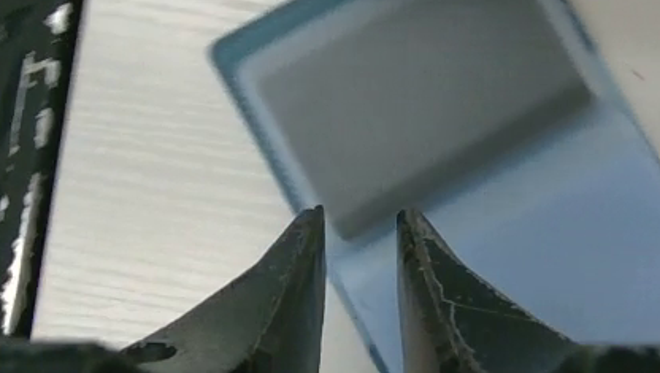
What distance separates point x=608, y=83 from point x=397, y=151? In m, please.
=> 0.069m.
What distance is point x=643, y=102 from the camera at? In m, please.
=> 0.205m.
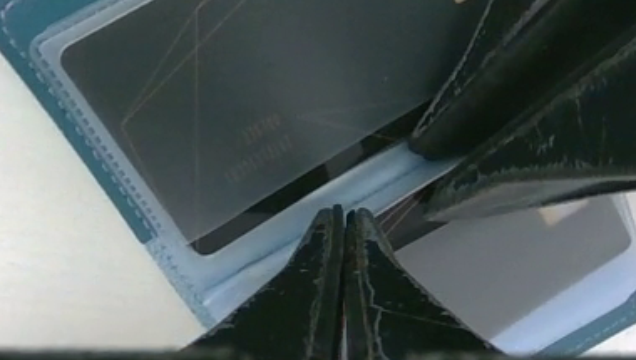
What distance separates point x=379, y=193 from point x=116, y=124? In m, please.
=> 0.055m.
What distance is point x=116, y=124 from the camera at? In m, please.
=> 0.131m.
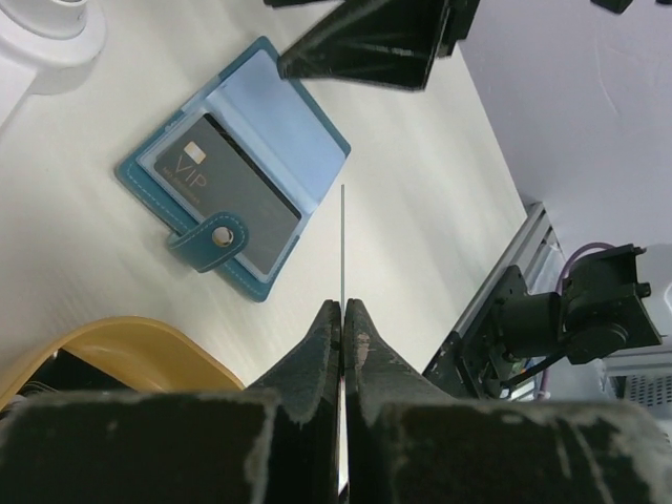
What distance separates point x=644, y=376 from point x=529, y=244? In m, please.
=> 0.370m.
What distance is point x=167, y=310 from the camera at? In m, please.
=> 0.225m.
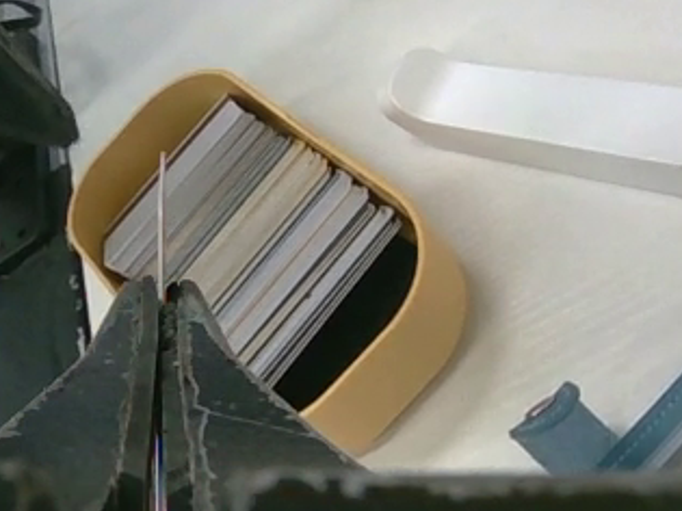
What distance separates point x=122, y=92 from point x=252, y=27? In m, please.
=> 0.088m.
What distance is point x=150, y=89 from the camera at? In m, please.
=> 0.503m.
